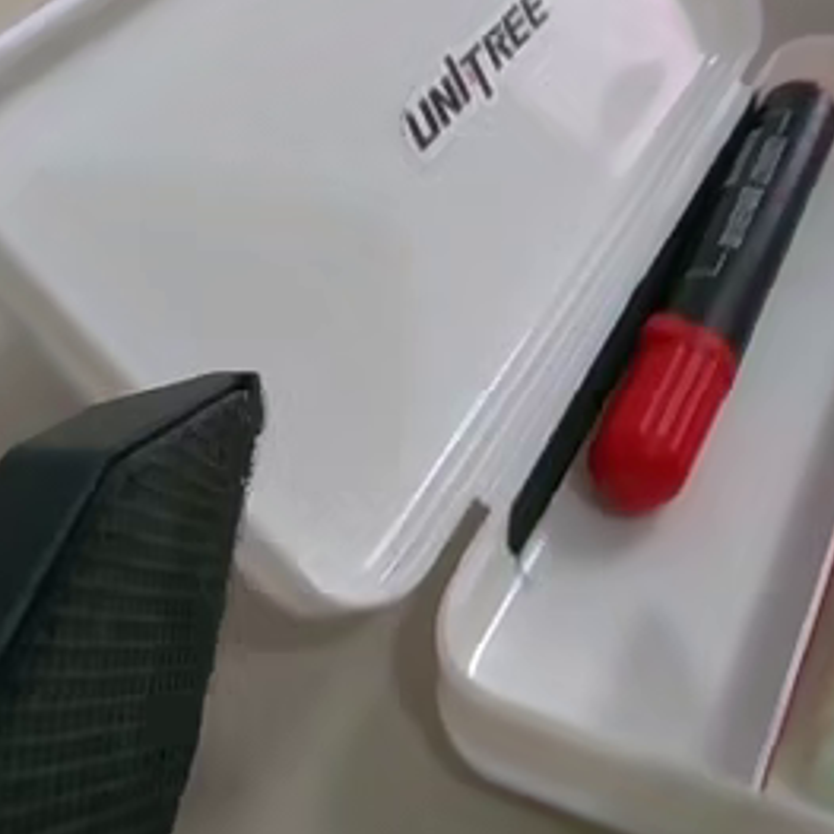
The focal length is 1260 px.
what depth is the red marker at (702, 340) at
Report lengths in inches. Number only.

8.5

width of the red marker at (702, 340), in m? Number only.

0.016

